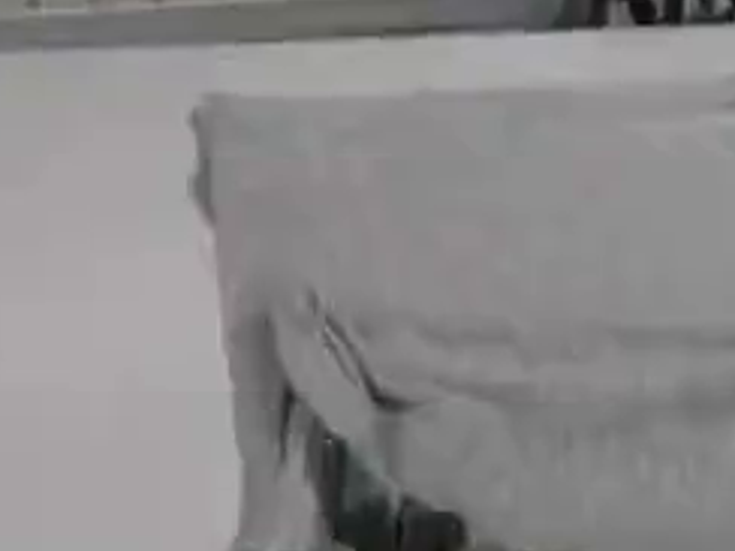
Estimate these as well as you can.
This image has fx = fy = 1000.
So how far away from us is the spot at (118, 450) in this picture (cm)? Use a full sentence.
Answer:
Along the camera's viewing axis, the spot at (118, 450) is 25.5 centimetres out.
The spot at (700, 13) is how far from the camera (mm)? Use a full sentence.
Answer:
The range from the camera to the spot at (700, 13) is 1167 millimetres.
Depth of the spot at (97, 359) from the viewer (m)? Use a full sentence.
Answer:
Seen from the camera, the spot at (97, 359) lies at a depth of 0.291 metres.
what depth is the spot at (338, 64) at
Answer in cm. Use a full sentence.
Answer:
Along the camera's viewing axis, the spot at (338, 64) is 54.9 centimetres out.
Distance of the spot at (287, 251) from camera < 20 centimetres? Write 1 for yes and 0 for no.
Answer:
0
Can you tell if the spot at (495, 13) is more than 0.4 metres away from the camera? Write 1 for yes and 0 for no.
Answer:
1
